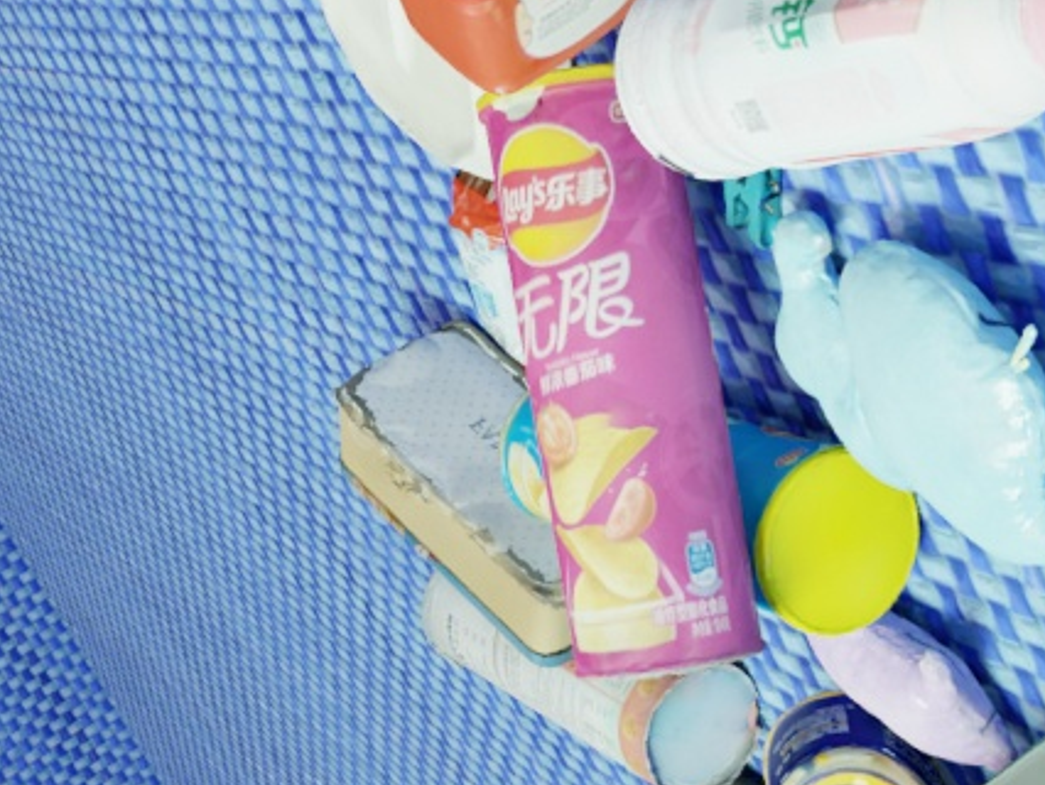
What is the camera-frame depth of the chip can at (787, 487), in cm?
90.8
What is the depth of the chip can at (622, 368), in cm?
79.8
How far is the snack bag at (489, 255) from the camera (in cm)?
100.2
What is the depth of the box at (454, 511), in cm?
106.1
